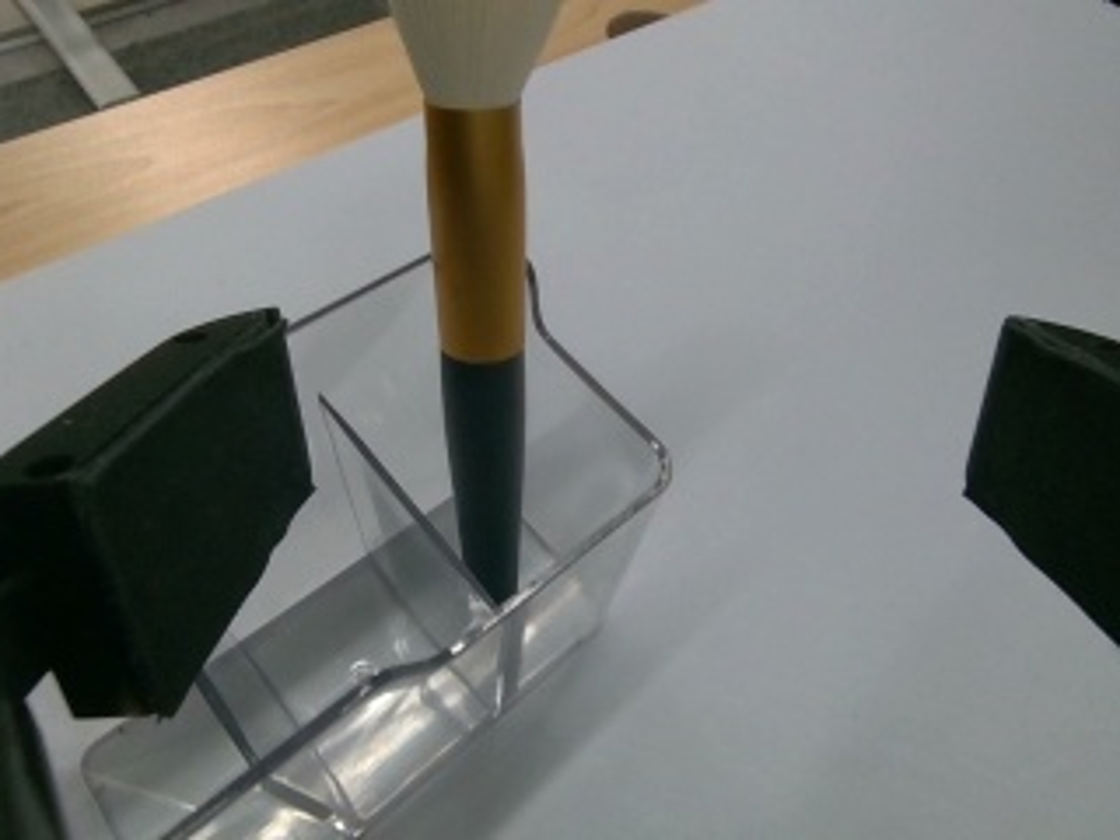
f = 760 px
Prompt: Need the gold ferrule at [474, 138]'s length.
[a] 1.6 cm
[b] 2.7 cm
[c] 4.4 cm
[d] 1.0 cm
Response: [c] 4.4 cm

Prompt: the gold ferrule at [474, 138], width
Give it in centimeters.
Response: 1.6 cm

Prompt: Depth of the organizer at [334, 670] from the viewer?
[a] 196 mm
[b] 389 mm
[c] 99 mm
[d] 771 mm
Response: [a] 196 mm

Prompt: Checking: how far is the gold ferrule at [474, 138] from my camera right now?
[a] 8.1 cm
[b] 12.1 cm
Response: [b] 12.1 cm

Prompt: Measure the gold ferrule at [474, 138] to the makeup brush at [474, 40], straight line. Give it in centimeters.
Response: 1.5 cm

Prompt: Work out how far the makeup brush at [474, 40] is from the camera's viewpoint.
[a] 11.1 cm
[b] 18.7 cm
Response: [a] 11.1 cm

